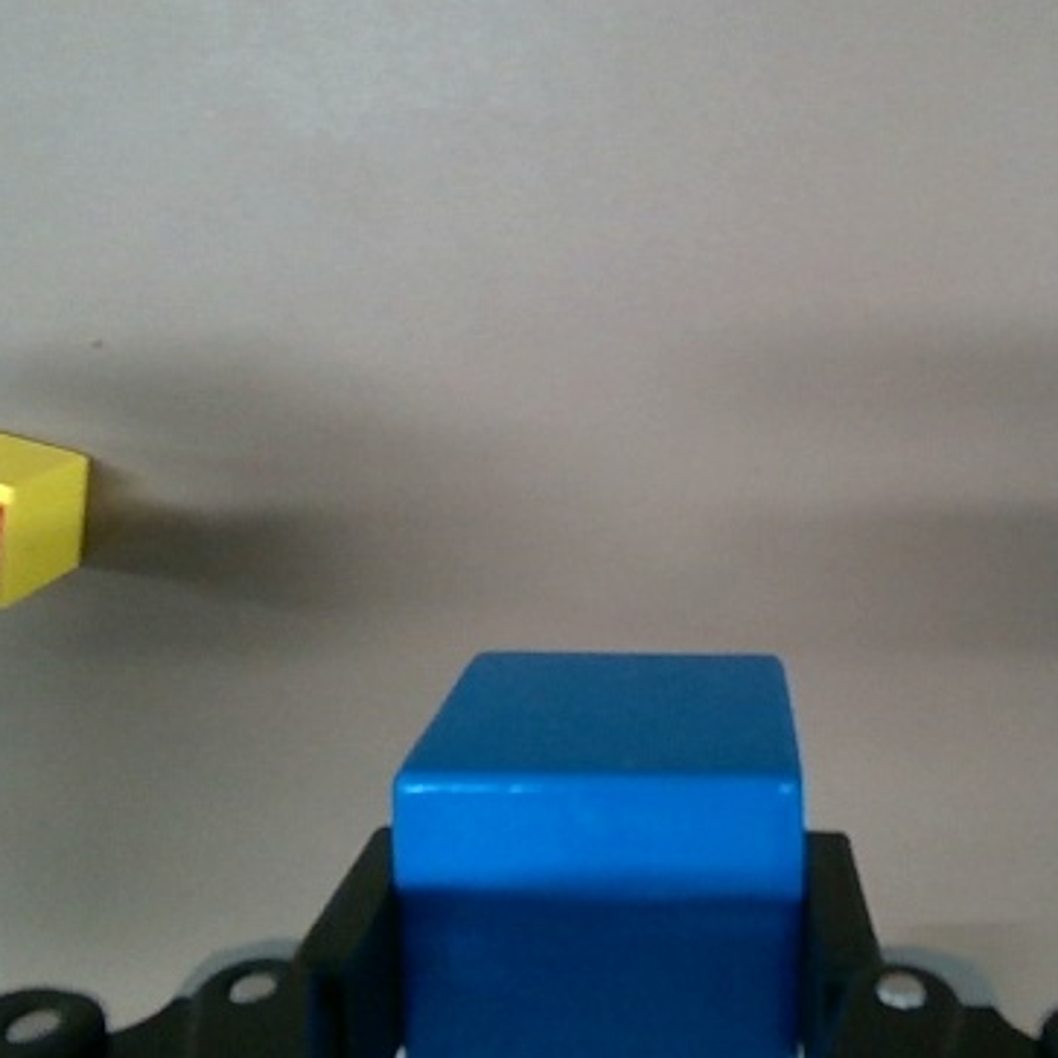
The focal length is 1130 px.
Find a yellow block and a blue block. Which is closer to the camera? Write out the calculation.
Yellow block: pixel (27, 479), depth ≈ 41.2 cm
Blue block: pixel (598, 808), depth ≈ 13.1 cm
Compare the depths: 13.1 < 41.2
Closer: blue block
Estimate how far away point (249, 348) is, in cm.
43.0
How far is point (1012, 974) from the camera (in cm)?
48.2
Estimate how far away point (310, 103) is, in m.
0.404
